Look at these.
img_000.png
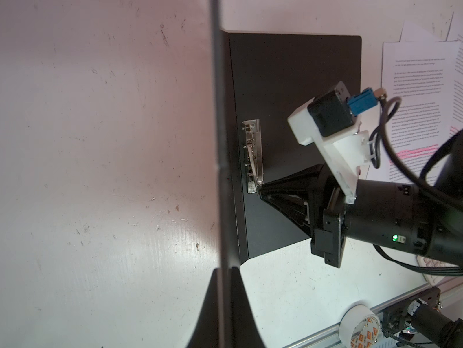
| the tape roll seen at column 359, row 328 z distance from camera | 431 millimeters |
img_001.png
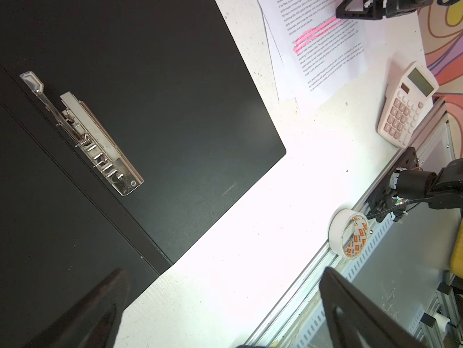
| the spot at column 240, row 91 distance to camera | 276 millimeters |
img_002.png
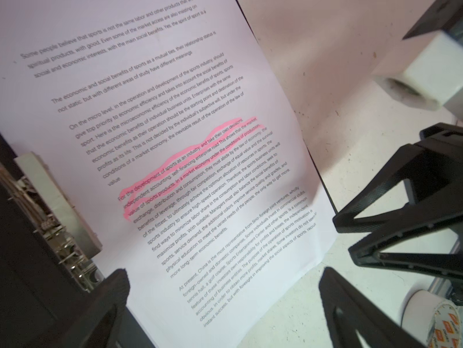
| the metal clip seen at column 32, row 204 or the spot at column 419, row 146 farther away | The spot at column 419, row 146 |
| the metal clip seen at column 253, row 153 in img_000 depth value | 287 millimeters |
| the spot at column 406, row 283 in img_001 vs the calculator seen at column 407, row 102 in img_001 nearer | The calculator seen at column 407, row 102 in img_001 |
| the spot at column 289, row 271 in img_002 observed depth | 204 millimeters |
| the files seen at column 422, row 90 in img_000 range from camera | 403 millimeters |
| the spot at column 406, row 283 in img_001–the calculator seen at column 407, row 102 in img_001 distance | 453 millimeters |
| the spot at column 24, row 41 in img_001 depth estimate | 167 millimeters |
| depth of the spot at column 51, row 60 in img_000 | 188 millimeters |
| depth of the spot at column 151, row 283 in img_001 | 243 millimeters |
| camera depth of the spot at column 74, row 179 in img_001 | 194 millimeters |
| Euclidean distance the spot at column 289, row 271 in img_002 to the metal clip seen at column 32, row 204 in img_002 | 222 millimeters |
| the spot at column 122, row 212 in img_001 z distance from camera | 218 millimeters |
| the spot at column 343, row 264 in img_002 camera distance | 239 millimeters |
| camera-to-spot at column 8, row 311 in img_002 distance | 116 millimeters |
